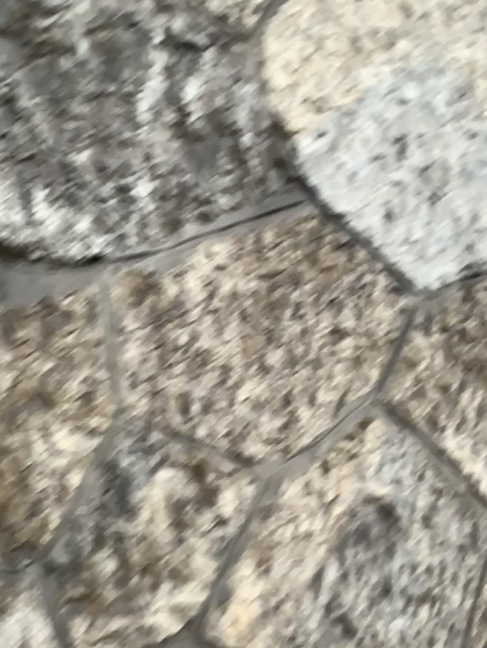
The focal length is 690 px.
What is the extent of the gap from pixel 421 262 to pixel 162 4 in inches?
21.3

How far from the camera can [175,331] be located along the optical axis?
3.23ft

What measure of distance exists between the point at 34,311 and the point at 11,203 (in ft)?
0.48

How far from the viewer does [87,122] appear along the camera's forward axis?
0.91 meters

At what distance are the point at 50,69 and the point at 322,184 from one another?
415mm

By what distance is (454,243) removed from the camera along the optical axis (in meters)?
1.09

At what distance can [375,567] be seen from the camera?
1.14 meters

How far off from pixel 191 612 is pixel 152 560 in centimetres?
11

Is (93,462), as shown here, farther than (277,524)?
No

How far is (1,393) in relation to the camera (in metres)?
0.93

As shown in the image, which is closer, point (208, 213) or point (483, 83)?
point (208, 213)

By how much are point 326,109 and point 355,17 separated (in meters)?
0.14

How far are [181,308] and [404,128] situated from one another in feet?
1.44

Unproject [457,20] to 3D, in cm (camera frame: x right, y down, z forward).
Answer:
(33, -47, 104)

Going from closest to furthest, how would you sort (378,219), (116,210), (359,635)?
(116,210), (378,219), (359,635)

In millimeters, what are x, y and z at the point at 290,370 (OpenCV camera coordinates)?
(70, 70, 1039)

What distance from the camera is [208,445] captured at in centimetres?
102

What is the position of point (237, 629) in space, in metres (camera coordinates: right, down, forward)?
(-0.01, 0.46, 1.08)

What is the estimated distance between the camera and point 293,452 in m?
1.06

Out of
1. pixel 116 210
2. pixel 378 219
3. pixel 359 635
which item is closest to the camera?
pixel 116 210

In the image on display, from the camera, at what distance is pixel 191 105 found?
949 millimetres

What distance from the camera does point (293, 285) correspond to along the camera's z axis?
3.36 ft

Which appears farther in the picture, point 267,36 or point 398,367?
point 398,367
